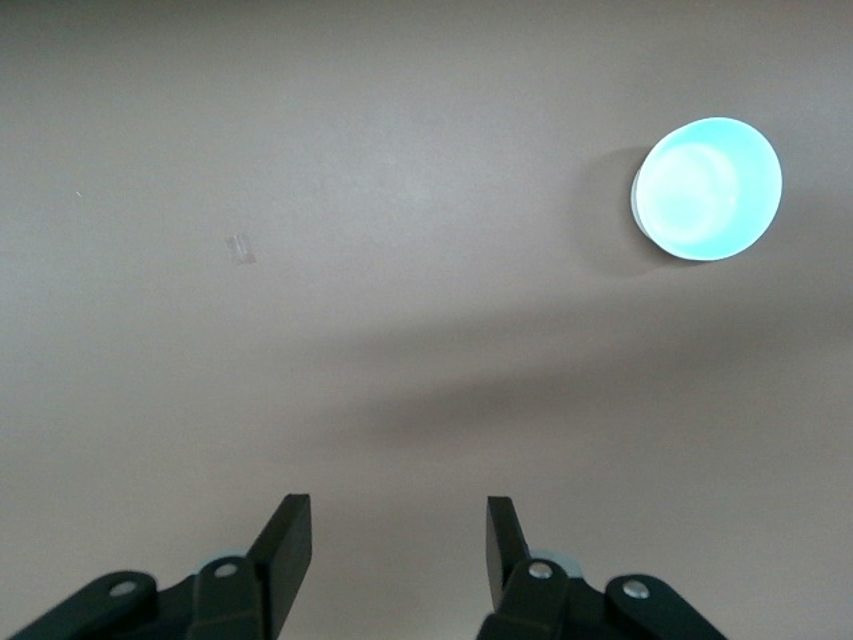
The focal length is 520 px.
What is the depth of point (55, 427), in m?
0.53
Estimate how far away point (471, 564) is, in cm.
54.9
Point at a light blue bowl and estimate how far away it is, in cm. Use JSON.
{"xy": [707, 192], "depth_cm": 48.8}
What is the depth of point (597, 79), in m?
0.48
